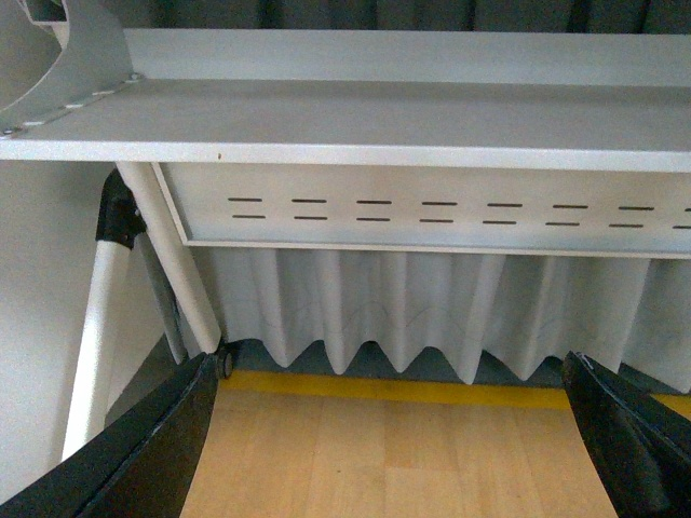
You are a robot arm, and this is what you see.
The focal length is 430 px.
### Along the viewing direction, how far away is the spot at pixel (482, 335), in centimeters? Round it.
Estimated at 75cm.

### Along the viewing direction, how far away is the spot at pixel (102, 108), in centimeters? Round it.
Estimated at 44cm.

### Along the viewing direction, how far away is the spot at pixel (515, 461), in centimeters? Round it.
Estimated at 69cm.

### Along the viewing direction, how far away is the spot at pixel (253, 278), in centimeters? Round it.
Estimated at 76cm.

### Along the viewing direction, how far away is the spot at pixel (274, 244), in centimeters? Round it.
Estimated at 63cm.

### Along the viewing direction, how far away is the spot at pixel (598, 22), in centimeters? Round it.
Estimated at 51cm.

